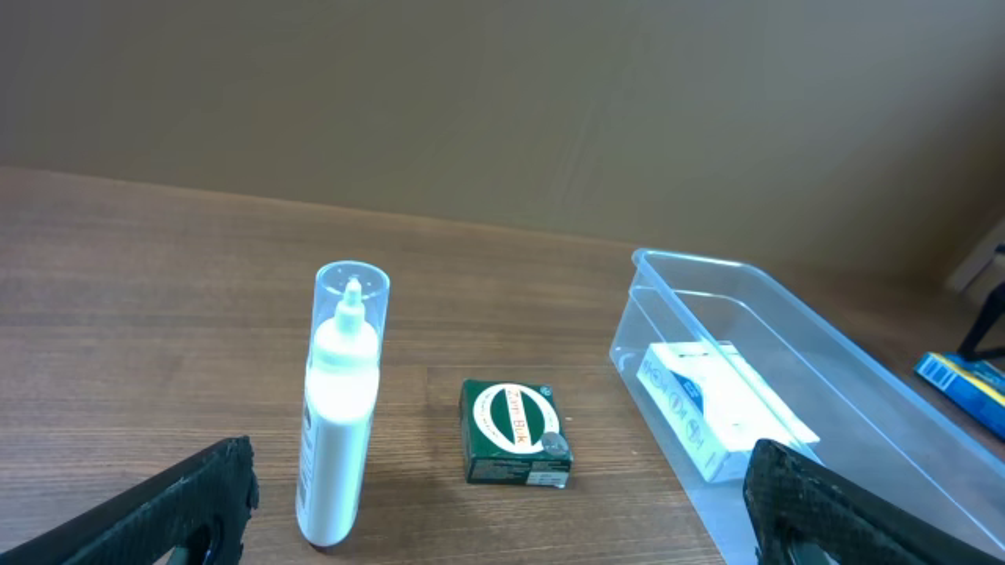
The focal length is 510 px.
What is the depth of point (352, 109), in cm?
52.9
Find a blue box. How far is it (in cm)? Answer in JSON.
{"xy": [968, 382], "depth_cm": 51.1}
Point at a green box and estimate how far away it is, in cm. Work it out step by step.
Position in the image: (518, 454)
Edge pixels: (462, 431), (564, 436)
Size in pixels = √((564 - 462)² + (436 - 431)²) = 102 px
Physical size ≈ 6.3 cm
Distance = focal length · physical size / size in pixels = 510 · 6.3 / 102 = 31.5 cm
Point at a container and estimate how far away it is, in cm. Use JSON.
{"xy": [707, 300], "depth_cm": 44.9}
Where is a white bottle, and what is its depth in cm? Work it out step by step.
Position in the image: (354, 284)
Edge pixels: (304, 400), (373, 407)
Size in pixels = √((373 - 304)² + (407 - 400)²) = 69 px
Physical size ≈ 2.8 cm
Distance = focal length · physical size / size in pixels = 510 · 2.8 / 69 = 20.7 cm
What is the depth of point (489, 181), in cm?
60.5
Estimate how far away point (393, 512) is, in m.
0.274
